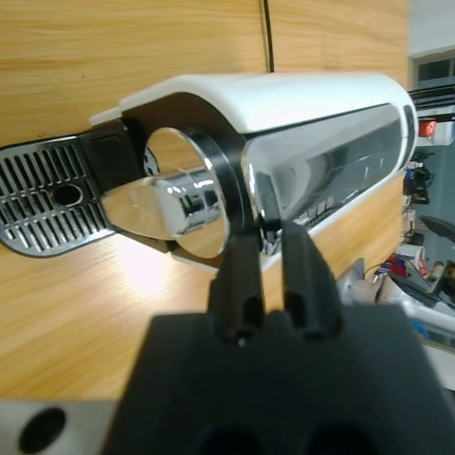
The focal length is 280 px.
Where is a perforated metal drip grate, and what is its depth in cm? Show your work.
Position in the image: (36, 191)
Edges: (17, 145), (60, 254)
Size in the image = sqrt((60 - 17)^2 + (254 - 145)^2) = 117 px
Physical size: about 8.3 cm
Distance = focal length * physical size / size in the image = 280 * 8.3 / 117 = 19.9 cm
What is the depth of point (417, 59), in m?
2.451
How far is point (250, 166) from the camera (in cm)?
13.2
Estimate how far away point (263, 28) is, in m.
0.374
